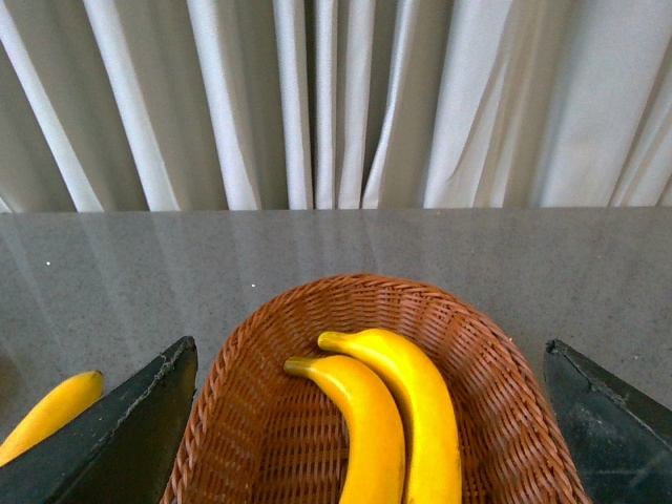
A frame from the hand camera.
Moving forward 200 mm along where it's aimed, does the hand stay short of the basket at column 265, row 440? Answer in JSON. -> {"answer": false}
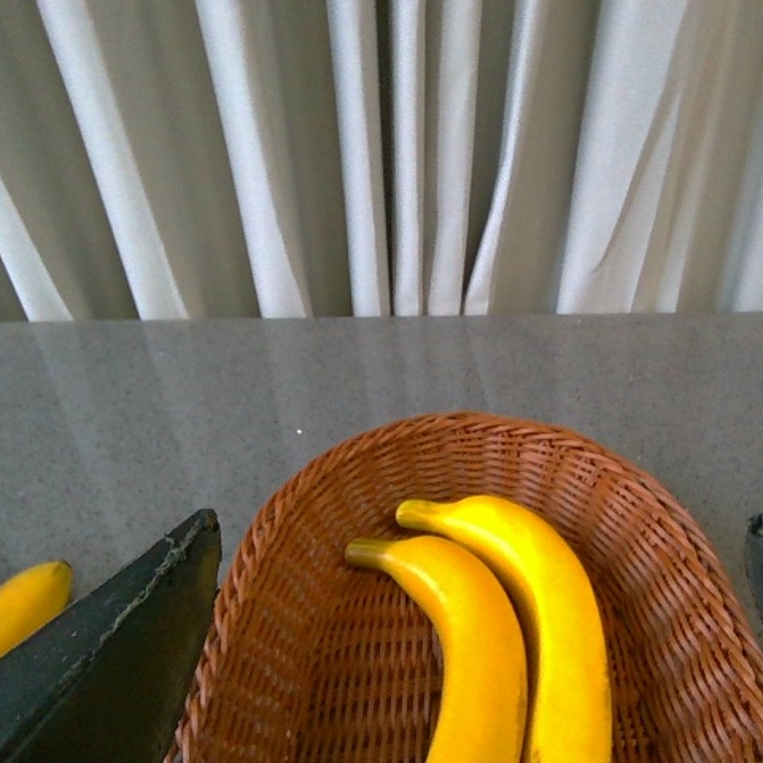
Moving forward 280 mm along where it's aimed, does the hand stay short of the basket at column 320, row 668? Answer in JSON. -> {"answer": false}
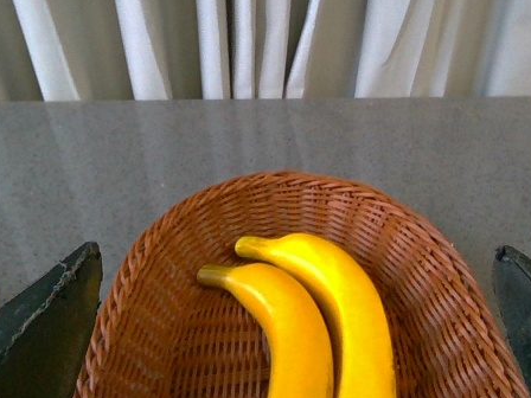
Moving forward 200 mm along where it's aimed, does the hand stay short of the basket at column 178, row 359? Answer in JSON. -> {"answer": false}
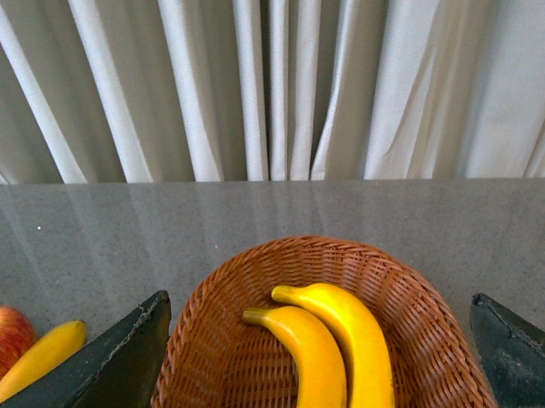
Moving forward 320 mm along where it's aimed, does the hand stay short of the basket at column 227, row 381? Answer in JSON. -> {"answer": false}
